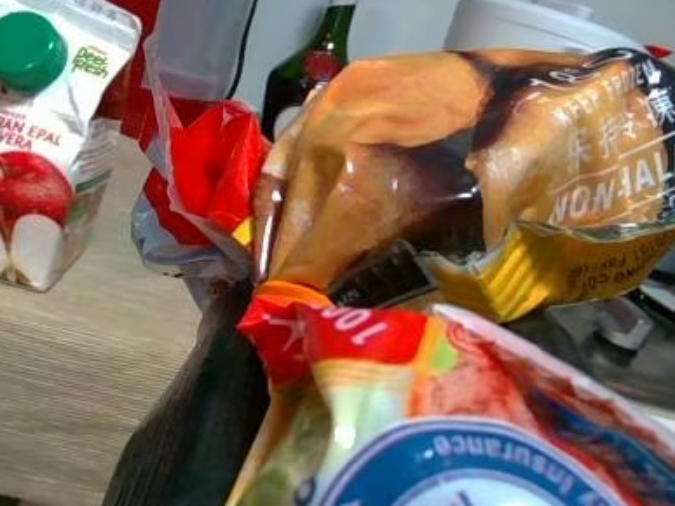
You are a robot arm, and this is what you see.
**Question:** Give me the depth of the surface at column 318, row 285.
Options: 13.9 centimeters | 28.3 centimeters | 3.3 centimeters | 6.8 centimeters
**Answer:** 6.8 centimeters

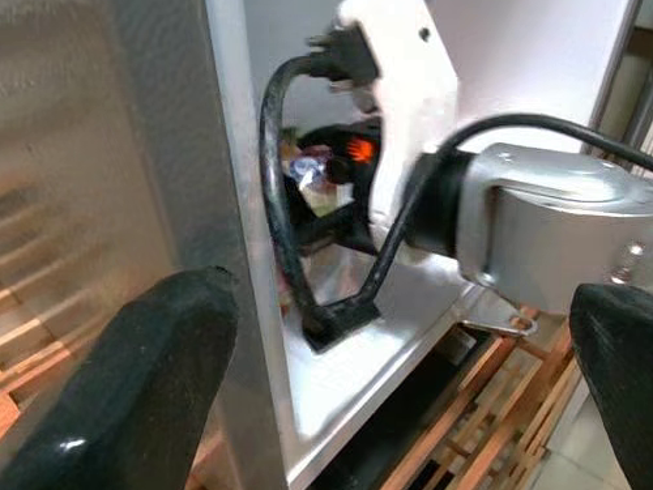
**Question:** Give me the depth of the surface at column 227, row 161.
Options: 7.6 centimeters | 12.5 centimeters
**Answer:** 12.5 centimeters

